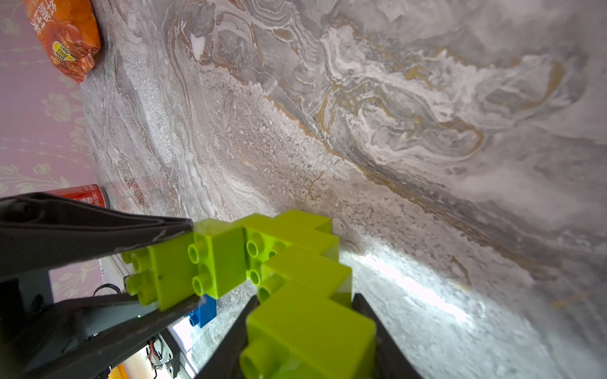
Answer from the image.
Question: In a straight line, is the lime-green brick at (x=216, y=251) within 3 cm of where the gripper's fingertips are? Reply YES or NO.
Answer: NO

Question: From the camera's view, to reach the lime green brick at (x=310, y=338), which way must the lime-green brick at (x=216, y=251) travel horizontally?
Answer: right

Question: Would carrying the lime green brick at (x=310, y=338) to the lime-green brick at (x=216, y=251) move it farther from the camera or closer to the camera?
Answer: farther

